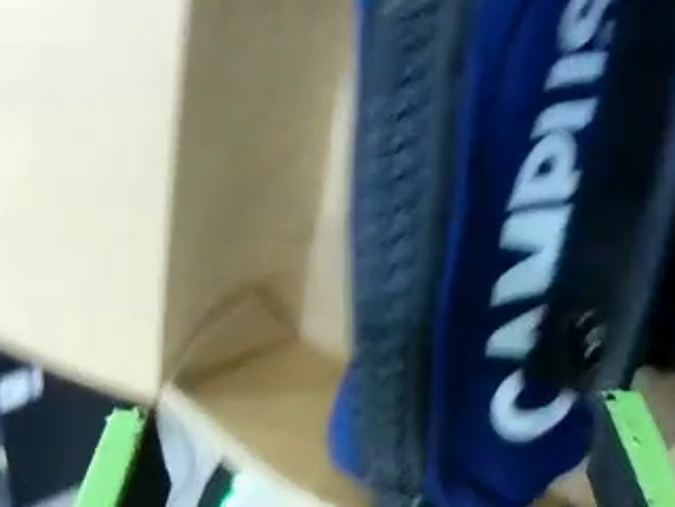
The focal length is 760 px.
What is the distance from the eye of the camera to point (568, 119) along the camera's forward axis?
0.19m

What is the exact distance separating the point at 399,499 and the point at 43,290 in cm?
17.2

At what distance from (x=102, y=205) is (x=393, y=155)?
13.5 cm

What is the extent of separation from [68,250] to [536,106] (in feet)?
0.63

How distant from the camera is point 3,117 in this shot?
0.28 m

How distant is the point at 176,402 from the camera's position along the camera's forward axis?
0.30 meters

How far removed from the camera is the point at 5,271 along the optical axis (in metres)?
0.31

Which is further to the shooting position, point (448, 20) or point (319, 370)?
point (319, 370)

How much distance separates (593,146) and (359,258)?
0.07 metres

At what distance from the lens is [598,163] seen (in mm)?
193

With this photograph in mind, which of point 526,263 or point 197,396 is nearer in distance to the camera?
point 526,263

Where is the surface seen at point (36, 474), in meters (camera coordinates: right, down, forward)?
(-0.778, 0.577, 1.844)

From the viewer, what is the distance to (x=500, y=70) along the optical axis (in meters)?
0.18

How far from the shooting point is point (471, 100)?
0.584 ft

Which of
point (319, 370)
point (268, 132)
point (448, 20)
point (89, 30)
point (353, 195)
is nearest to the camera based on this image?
point (448, 20)

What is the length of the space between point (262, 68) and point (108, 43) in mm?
57

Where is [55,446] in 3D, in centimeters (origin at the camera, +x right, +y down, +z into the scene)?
(-72.8, 50.4, 186.5)

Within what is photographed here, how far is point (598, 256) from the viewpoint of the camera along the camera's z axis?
0.636ft

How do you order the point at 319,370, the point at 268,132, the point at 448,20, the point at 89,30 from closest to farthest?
the point at 448,20 < the point at 89,30 < the point at 268,132 < the point at 319,370

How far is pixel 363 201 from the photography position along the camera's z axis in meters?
0.20

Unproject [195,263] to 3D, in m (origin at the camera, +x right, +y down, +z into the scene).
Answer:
(-0.054, 0.004, 0.289)

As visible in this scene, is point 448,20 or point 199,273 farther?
point 199,273

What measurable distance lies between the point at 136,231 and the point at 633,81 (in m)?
0.18
